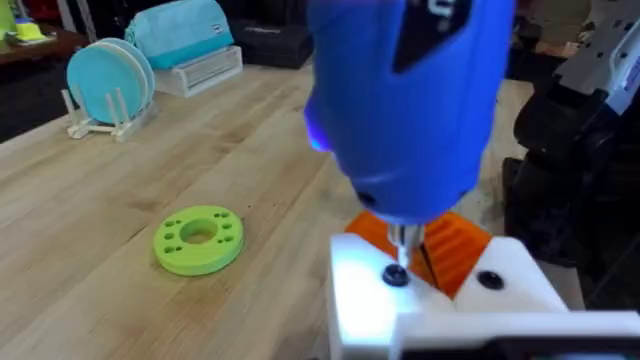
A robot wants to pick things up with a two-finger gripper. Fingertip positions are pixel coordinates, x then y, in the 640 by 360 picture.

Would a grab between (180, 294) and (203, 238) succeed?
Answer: Yes

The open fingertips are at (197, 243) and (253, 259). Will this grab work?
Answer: Yes

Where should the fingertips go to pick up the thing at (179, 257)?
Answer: [[200, 237], [235, 279]]

